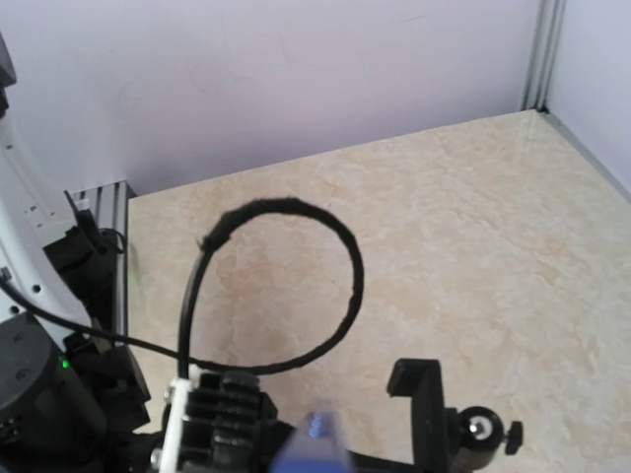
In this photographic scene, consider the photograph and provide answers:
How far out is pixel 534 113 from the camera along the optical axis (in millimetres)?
829

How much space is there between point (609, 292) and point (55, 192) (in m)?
0.63

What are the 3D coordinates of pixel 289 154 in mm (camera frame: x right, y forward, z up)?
(-36, 842, 139)

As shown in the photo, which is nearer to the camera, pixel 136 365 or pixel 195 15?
pixel 136 365

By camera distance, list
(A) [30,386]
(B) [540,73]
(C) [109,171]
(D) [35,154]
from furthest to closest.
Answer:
(B) [540,73], (C) [109,171], (D) [35,154], (A) [30,386]

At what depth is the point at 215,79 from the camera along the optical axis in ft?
2.34

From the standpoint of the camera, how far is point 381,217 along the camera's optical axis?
2.228ft

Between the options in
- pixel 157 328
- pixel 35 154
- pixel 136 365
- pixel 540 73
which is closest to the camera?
pixel 136 365

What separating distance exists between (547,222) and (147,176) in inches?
24.15

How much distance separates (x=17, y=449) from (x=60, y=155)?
0.64 m

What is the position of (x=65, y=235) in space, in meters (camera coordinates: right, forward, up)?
(-0.259, 0.500, 0.002)

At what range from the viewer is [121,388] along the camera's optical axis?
0.29 m

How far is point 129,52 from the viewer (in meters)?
0.65

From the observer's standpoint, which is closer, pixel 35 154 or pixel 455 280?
pixel 455 280

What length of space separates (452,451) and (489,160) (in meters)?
0.60

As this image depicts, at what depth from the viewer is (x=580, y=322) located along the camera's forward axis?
1.741 feet

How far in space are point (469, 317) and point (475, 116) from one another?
1.555 ft

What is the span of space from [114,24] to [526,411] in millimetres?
680

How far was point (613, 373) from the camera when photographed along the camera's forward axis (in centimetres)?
48.1

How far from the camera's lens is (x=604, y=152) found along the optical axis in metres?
0.74

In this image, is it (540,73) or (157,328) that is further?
(540,73)

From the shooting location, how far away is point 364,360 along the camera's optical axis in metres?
0.53

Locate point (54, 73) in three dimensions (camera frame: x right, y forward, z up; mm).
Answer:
(-357, 638, 228)
